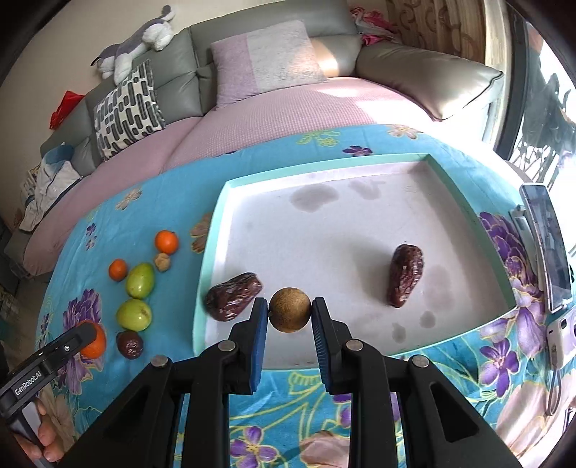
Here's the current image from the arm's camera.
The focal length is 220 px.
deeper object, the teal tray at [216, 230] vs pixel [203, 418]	the teal tray at [216, 230]
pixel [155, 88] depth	71 centimetres
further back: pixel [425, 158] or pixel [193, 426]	pixel [425, 158]
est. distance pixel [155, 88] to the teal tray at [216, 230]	105 centimetres
